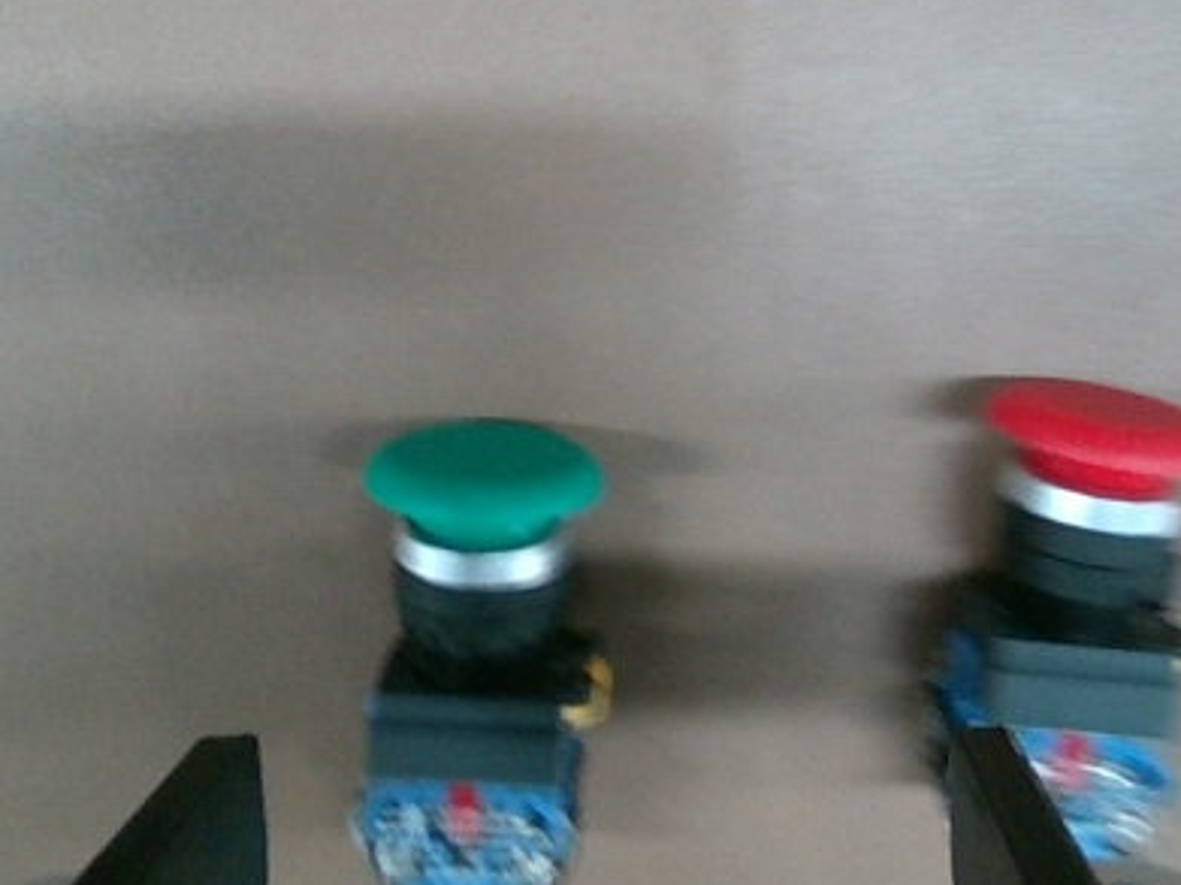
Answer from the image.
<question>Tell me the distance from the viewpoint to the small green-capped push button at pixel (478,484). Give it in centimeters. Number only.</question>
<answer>18.4</answer>
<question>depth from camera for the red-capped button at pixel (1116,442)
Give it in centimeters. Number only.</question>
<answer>18.2</answer>
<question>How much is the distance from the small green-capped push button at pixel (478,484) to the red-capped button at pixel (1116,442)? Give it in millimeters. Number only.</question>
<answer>100</answer>
